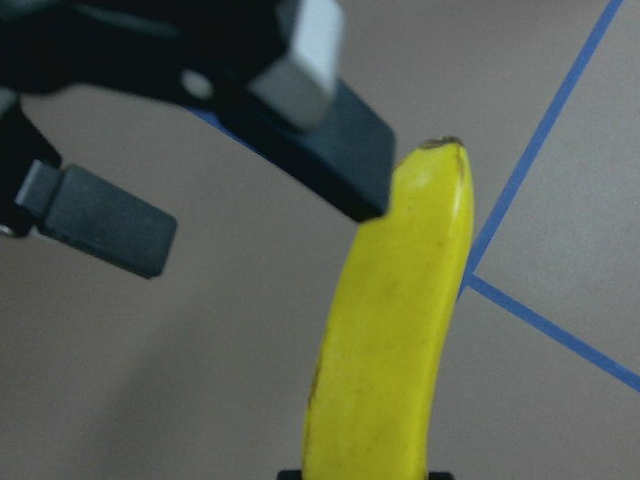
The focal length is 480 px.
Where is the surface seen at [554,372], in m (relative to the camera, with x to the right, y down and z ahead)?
(0.166, 0.094, 0.341)

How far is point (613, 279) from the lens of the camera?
35.9 cm

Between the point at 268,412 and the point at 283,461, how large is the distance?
0.033 m

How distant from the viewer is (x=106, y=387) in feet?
1.091

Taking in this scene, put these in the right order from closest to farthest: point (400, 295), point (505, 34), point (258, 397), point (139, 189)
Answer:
point (400, 295)
point (258, 397)
point (139, 189)
point (505, 34)

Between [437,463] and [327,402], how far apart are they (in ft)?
0.790

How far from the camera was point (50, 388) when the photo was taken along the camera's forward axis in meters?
0.332

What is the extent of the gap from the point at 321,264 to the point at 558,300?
0.580ft

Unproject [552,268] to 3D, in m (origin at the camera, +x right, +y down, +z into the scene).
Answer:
(0.174, 0.022, 0.361)

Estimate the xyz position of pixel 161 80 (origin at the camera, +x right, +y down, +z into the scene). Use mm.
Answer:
(-23, -23, 69)

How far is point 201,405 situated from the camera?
331 millimetres

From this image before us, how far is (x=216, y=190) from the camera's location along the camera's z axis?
37.1cm

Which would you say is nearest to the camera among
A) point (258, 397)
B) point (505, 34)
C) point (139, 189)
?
point (258, 397)

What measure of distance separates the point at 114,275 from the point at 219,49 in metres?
0.321

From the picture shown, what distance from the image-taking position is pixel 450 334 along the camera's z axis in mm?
346

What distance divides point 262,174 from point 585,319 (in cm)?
26.3

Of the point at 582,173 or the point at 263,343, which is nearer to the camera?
the point at 263,343

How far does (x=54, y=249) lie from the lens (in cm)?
35.6

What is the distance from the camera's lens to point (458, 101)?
0.395m

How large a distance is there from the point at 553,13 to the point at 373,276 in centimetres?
40.7

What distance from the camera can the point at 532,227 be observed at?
369mm

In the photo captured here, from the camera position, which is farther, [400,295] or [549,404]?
[549,404]

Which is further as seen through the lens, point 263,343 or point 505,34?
point 505,34
